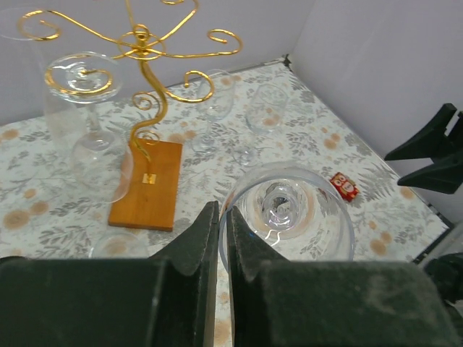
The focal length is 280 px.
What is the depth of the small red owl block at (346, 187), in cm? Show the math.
Real size ≈ 6.8 cm
Edges: (334, 176), (355, 196)
Size in pixels = √((355 − 334)² + (196 − 176)²) = 29 px
Depth = focal length × real size ÷ size in pixels = 280 × 6.8 ÷ 29 = 65.7 cm
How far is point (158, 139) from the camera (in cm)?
67.5
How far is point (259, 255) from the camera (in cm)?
8.2
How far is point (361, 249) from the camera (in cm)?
62.2
